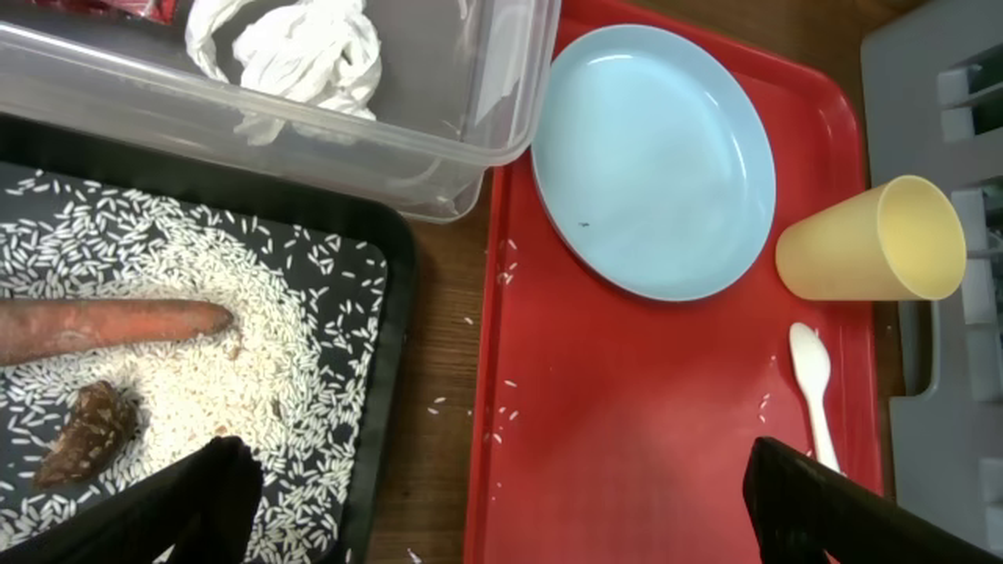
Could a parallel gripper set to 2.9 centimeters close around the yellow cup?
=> No.
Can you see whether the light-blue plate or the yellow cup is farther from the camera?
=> The light-blue plate is more distant.
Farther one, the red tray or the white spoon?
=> The white spoon is the more distant one.
